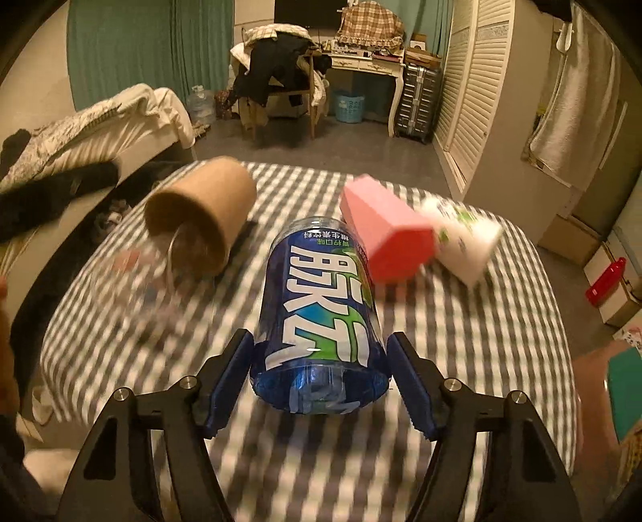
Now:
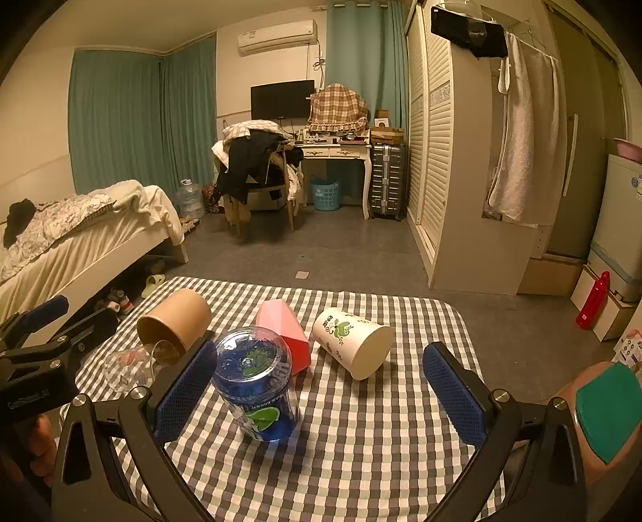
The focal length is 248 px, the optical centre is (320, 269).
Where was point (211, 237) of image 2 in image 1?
[222, 142]
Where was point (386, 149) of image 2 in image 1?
[421, 71]
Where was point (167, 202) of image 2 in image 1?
[177, 104]
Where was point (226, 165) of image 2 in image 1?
[246, 66]
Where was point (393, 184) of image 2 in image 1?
[424, 106]
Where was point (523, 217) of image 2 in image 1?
[560, 172]
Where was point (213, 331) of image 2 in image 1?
[255, 220]
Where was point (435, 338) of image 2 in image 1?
[518, 261]
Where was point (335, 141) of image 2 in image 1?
[366, 54]
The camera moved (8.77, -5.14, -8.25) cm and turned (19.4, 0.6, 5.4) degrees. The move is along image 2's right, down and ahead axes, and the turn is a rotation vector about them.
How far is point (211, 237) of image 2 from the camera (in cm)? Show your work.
Match in image 1: (222, 142)
Lens distortion: too large to triangulate
Estimated depth ≈ 201.0 cm
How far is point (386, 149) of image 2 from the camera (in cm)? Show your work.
Match in image 1: (421, 71)
Lens distortion: too large to triangulate
Estimated depth ≈ 193.7 cm
